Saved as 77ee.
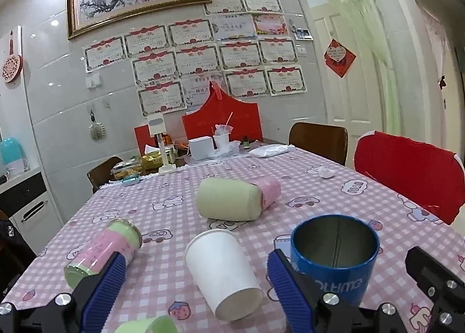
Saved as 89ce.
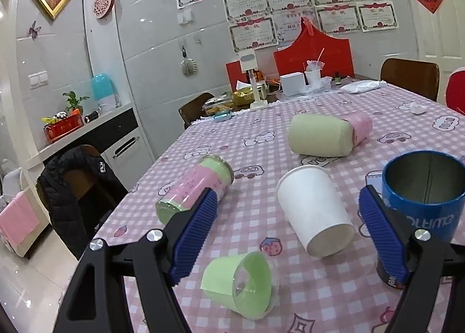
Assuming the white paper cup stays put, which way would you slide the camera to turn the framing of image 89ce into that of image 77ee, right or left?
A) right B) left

A

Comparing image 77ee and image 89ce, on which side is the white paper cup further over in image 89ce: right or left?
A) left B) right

B

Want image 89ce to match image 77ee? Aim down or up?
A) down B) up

B

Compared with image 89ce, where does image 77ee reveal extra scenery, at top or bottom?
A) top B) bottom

A

